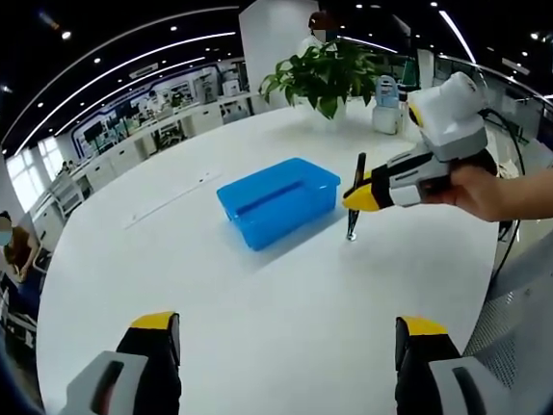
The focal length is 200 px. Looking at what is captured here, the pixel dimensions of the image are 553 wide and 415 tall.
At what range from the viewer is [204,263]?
278 millimetres

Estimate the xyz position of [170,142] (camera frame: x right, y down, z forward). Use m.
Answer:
(-2.347, -1.428, 3.879)

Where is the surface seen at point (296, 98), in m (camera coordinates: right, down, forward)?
(0.063, -0.378, 0.631)

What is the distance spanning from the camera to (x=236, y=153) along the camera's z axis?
0.598 meters

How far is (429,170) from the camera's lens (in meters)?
0.151

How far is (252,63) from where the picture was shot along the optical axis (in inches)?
96.28

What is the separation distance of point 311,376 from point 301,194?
0.960ft

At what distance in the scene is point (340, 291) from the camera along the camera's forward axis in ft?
0.690

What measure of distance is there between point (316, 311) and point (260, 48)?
10.229 feet

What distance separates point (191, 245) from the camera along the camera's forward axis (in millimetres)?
314

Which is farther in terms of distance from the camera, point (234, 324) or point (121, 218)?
point (121, 218)

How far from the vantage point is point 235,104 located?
3.447m

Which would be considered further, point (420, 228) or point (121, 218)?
point (121, 218)

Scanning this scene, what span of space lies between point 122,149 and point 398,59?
5569mm

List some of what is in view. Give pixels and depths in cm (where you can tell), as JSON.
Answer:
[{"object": "tweezers", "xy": [353, 221], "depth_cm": 25.3}, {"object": "container", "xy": [279, 200]}, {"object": "potted plant", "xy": [326, 69], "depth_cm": 45.8}]

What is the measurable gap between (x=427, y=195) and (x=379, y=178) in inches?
2.27

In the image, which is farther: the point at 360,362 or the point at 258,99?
the point at 258,99

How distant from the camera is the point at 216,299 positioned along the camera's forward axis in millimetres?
227
